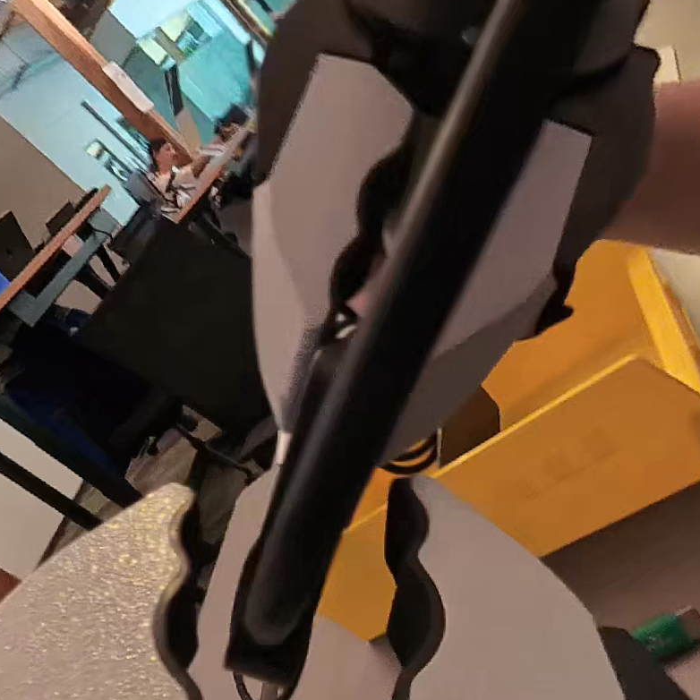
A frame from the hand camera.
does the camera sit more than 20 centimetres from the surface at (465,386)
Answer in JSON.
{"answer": false}

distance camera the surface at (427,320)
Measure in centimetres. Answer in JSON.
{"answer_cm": 11.0}

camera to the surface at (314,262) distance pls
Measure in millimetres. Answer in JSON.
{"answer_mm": 164}

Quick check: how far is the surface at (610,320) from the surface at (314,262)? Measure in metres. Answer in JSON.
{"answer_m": 0.452}

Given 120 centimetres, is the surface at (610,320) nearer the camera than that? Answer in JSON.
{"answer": true}

